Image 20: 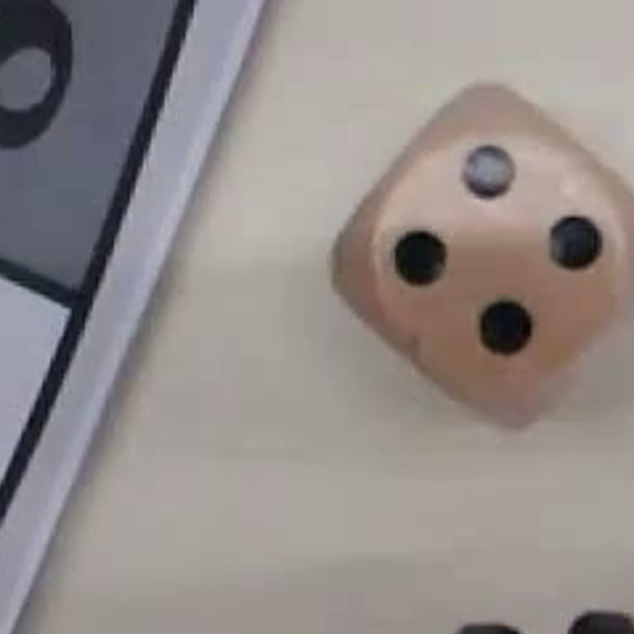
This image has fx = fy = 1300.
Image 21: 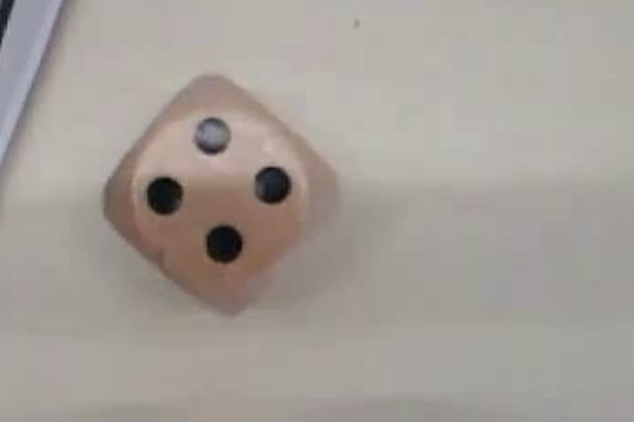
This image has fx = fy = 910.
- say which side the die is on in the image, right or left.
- Left.
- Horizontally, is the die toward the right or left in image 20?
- Right.
